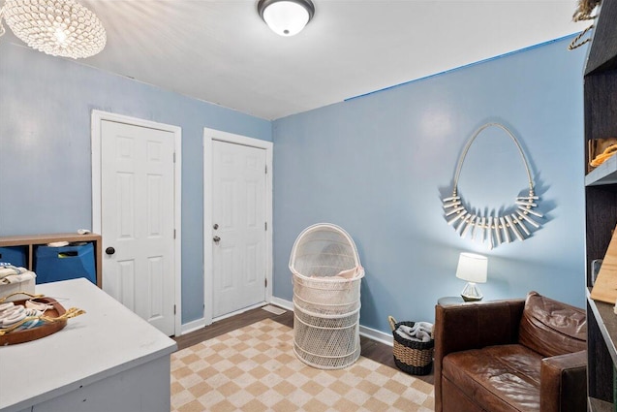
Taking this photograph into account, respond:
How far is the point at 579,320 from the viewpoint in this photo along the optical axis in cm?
155

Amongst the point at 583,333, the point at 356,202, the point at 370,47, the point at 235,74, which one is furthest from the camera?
the point at 356,202

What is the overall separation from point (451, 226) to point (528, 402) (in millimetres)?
1318

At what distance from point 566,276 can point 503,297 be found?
0.39 m

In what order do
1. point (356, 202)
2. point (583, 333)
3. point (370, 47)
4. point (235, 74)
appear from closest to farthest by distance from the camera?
point (583, 333) < point (370, 47) < point (235, 74) < point (356, 202)

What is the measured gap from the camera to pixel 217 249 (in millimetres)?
3184

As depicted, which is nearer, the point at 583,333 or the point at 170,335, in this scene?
the point at 583,333

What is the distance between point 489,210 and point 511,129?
588 millimetres

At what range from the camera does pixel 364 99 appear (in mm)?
2854

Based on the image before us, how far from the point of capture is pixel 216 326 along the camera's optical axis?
3.05 metres

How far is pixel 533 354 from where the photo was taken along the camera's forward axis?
164 cm

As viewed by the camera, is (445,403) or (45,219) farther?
(45,219)

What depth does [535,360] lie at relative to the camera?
1569 mm

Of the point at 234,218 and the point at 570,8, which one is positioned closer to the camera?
the point at 570,8

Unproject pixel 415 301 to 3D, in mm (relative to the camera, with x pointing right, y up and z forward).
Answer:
(926, -825, 2570)

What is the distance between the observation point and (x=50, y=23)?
129cm

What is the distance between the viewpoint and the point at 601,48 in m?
0.76

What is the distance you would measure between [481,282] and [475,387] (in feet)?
2.59

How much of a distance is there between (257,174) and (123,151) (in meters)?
1.42

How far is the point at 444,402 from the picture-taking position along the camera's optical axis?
1.64 metres

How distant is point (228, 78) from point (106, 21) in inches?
36.1

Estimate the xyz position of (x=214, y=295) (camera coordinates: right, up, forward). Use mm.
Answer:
(-1006, -954, 3160)

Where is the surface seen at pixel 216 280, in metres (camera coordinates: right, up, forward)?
(-0.99, -0.80, 3.19)
